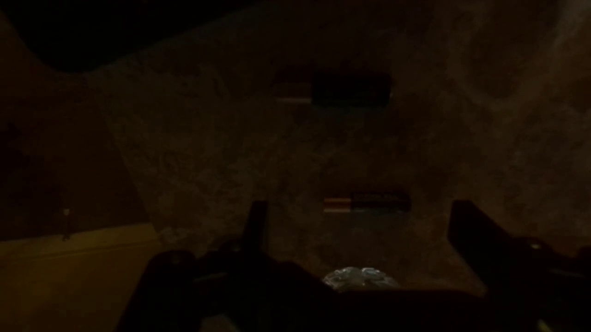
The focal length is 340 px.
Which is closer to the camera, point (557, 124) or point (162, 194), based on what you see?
point (557, 124)

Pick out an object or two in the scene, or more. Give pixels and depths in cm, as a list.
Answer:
- mottled brown counter (208, 152): 16.4 cm
- slim cylindrical black-and-copper battery (374, 203): 16.8 cm
- chunkier-looking dark battery (352, 90): 13.7 cm

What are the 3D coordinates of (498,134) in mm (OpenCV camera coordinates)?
(90, -15, 153)

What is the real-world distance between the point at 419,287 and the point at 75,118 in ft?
2.60

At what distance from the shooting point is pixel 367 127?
6.08 inches

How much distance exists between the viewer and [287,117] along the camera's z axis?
0.15 meters

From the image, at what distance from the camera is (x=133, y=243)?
0.78m

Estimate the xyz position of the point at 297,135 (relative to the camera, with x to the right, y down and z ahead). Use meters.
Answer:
(0.000, -0.015, 0.158)

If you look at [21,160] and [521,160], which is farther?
[21,160]

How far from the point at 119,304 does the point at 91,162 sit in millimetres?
343

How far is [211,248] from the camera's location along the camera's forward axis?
193mm

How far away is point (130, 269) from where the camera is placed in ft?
2.27

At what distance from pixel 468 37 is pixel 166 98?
130 millimetres

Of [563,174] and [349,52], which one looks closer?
[349,52]

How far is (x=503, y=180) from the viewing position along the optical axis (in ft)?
0.54

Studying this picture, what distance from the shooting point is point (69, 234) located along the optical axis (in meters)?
0.87

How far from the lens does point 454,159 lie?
0.16 m

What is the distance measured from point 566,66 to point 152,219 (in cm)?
20.6
